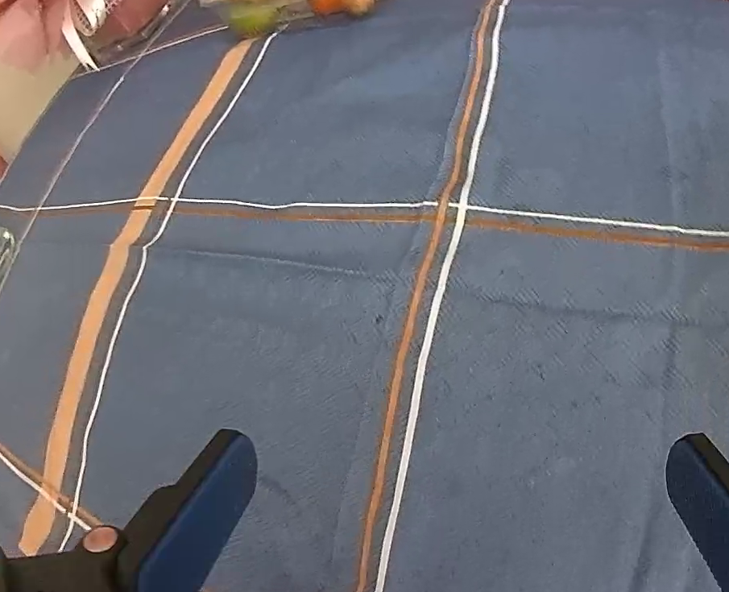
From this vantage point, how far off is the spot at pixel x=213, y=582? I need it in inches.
about 7.5 in
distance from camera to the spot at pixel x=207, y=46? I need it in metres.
about 0.428 m
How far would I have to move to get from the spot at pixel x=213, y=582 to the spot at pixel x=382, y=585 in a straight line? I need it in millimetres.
about 82 mm
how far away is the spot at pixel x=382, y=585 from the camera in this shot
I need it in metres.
about 0.166 m
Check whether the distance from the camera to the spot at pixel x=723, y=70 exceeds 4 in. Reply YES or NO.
YES
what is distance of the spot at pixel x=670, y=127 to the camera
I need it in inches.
about 8.1 in
